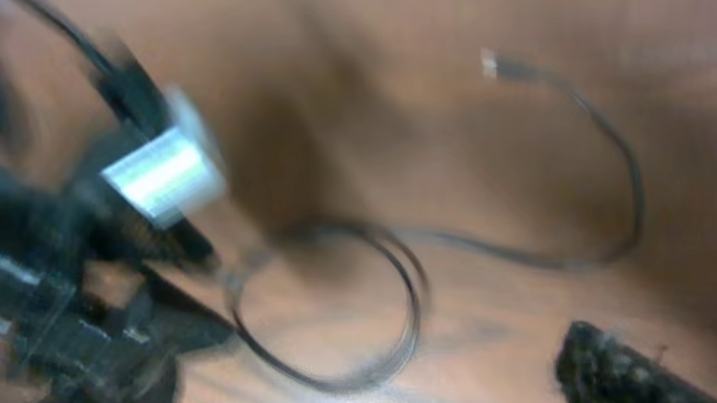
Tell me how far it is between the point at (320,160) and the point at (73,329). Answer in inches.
Best guess: 9.8 inches.
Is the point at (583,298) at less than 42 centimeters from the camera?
yep
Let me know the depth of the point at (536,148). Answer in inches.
Roughly 14.3 inches.
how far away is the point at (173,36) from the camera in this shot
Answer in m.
It's about 0.497 meters away.
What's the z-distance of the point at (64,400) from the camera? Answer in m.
Approximately 0.073 meters.
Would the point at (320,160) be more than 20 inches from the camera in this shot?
nope
